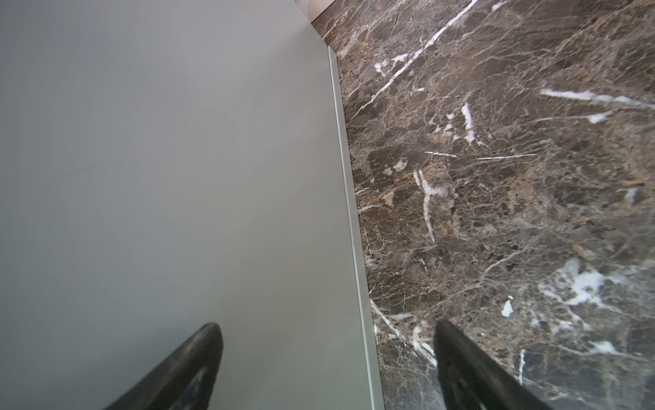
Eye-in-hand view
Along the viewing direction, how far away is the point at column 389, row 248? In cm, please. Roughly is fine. 24
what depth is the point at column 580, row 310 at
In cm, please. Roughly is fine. 15
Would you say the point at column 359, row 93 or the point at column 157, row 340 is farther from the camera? point at column 359, row 93
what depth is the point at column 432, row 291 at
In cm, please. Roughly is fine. 21
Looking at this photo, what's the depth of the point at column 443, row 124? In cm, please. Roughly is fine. 23
